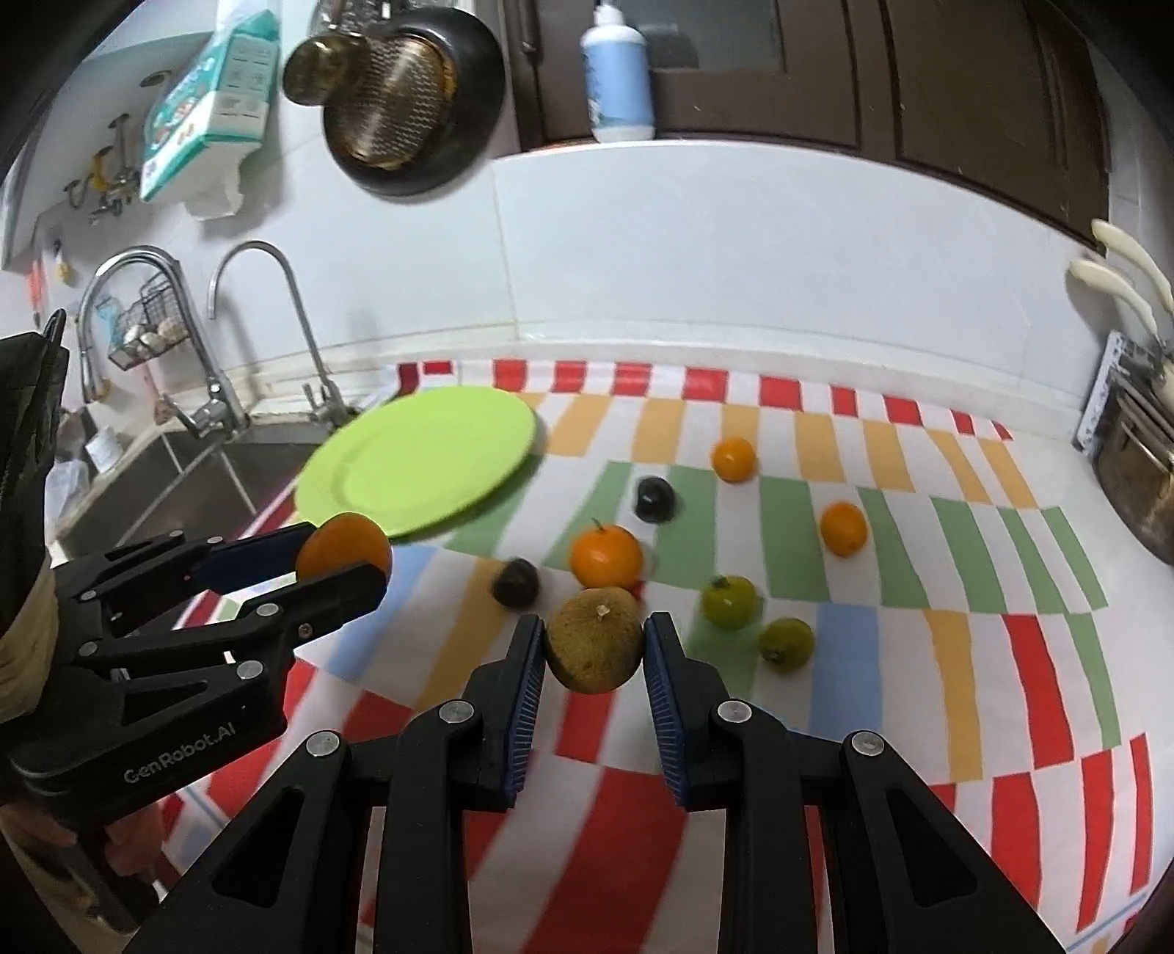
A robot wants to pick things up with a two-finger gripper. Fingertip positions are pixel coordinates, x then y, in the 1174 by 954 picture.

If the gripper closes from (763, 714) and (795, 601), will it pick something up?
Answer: Yes

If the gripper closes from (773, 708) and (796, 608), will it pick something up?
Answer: Yes

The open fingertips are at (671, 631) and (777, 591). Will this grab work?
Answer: Yes

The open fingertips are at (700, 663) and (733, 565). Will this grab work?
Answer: Yes

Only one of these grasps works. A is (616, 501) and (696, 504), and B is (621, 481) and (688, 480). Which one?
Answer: A

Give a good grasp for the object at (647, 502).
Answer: [[619, 509], [690, 509]]

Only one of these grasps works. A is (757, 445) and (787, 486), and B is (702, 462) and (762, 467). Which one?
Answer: B

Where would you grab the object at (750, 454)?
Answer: [[684, 471], [778, 467]]

